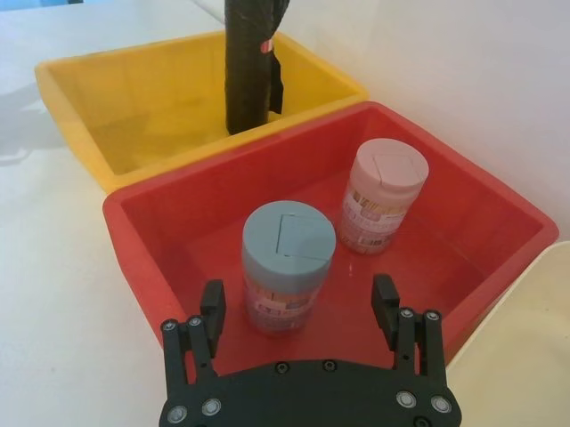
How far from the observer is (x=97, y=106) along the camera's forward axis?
1.077ft

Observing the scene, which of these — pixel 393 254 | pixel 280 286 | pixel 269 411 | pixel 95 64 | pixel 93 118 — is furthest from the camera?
pixel 93 118

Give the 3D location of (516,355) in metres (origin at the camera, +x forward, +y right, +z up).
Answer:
(0.233, 0.155, -0.096)

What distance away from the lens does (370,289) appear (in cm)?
25.9

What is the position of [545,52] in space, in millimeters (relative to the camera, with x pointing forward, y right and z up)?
(245, 183, 114)

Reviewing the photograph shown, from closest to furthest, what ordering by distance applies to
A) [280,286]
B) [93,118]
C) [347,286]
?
1. [280,286]
2. [347,286]
3. [93,118]

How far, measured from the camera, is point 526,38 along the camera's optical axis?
0.822ft

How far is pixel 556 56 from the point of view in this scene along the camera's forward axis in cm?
24.1

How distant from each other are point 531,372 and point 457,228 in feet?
0.355

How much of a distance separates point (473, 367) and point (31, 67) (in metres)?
0.525

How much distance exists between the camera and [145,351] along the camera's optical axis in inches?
8.52

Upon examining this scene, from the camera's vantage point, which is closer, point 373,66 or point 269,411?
point 269,411

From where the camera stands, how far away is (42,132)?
33.0 centimetres

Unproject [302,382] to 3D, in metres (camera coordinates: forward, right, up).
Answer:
(0.105, 0.005, -0.051)

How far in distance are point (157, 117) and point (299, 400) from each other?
0.333 m

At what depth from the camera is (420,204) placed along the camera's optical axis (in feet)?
0.972

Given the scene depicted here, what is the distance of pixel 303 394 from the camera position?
0.333 feet

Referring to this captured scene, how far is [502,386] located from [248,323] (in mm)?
167

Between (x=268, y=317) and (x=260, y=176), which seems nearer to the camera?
(x=268, y=317)

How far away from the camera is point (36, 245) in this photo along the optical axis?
256 millimetres

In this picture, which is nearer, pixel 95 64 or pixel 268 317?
pixel 268 317

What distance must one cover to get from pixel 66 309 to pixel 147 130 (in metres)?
0.189

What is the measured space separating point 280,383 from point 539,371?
21.5cm
